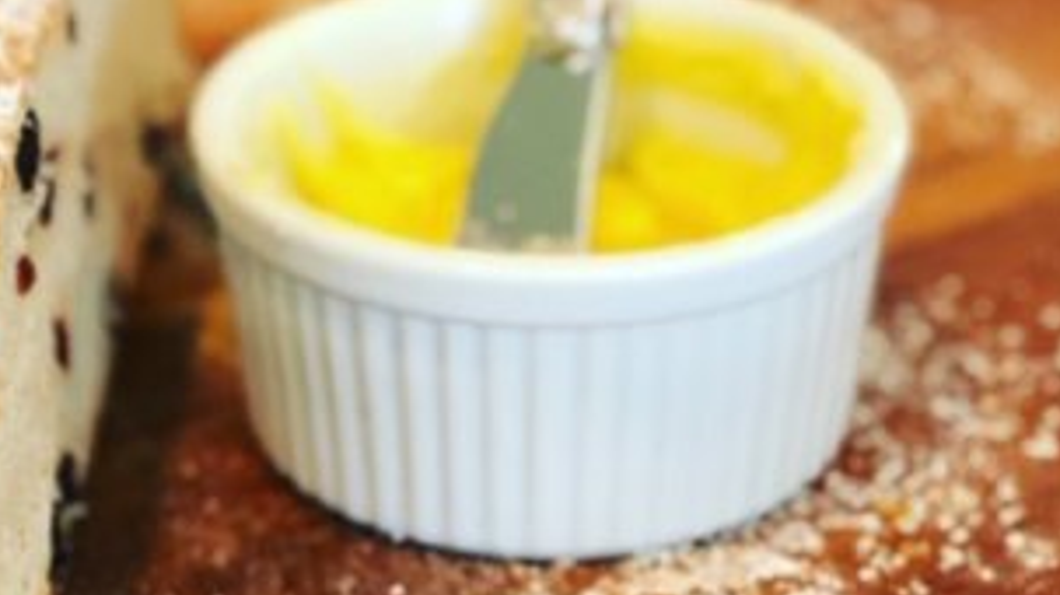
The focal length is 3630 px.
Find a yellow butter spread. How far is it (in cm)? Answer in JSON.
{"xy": [659, 138], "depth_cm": 53.1}
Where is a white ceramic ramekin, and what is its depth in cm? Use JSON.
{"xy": [536, 334], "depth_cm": 47.2}
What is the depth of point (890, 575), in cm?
47.9
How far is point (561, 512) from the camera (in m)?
0.483
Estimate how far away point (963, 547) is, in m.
0.484
